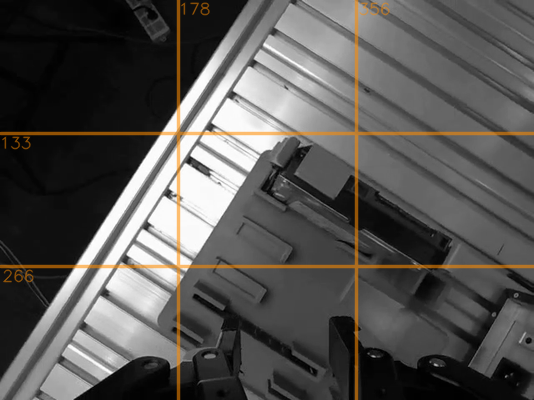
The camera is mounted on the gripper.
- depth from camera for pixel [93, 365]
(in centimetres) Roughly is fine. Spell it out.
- Thirty-three centimetres
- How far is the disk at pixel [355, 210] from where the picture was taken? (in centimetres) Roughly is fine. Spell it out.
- Eighteen centimetres
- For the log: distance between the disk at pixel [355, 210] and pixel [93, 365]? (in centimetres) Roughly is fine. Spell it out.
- Thirty-one centimetres
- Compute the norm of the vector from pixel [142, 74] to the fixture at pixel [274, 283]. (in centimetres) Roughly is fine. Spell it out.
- One hundred ten centimetres
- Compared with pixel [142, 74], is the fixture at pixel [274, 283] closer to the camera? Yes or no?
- Yes
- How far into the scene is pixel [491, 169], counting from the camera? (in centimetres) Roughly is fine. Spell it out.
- Thirty-four centimetres
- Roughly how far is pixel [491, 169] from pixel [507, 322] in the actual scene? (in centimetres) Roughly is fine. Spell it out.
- Fifteen centimetres
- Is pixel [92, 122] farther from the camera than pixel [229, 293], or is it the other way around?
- Pixel [92, 122]
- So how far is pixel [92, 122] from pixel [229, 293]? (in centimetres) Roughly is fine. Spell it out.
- One hundred nine centimetres
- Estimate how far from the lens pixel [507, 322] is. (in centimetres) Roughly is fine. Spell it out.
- Thirty-two centimetres
